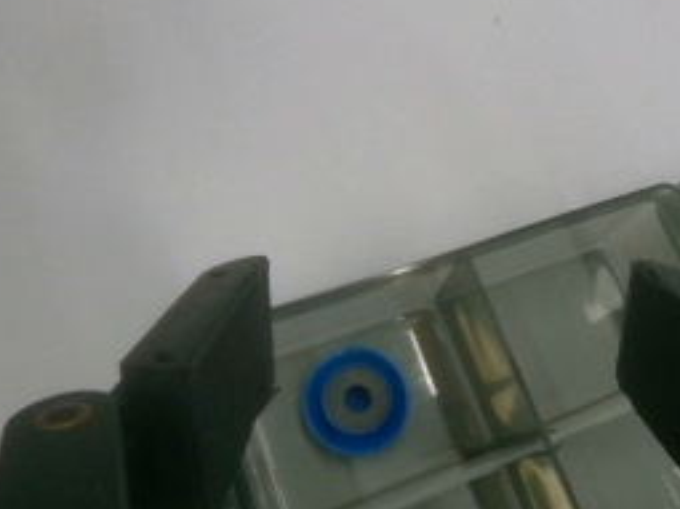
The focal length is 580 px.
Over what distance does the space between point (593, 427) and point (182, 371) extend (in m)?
0.144

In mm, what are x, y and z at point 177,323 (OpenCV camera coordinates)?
(-21, 9, 78)

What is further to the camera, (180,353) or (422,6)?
(422,6)

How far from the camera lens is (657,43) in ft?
0.737

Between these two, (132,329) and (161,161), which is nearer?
(132,329)

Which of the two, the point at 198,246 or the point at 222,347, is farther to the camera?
the point at 198,246

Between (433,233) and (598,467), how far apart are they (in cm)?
8.7

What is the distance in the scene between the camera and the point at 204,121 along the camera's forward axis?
0.199 m

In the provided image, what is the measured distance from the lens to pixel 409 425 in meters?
0.165

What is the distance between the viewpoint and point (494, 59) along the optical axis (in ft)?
0.709

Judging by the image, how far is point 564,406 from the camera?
0.558 feet

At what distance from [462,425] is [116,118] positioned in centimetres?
14.8

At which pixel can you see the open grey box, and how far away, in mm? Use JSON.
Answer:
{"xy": [574, 337], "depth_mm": 178}

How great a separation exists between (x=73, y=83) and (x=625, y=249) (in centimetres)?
19.1

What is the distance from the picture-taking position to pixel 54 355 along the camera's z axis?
16.9 centimetres

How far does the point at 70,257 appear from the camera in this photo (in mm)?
180

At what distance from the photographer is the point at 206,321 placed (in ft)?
0.253

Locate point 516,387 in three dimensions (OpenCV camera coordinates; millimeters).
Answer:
(43, 33, 138)
